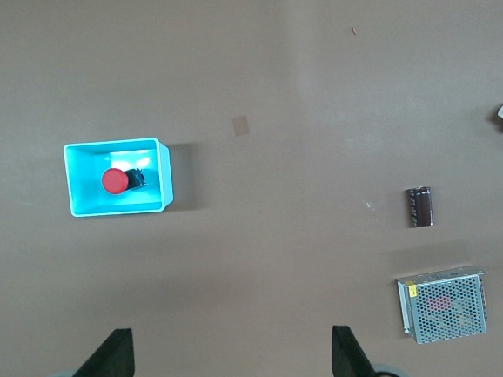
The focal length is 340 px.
Q1. how much to nudge the hand left or right for the red button at (x=115, y=179)
[a] right: 19.4 cm [b] left: 19.4 cm
A1. [b]

Q2. For the tool to point directly at the red button at (x=115, y=179), does it move up or down in the camera picture?
[a] up [b] down
A2. [a]

Q3. Would the hand remain short of the red button at (x=115, y=179) following a 60 cm forward move along its axis?
[a] No [b] Yes
A3. [a]

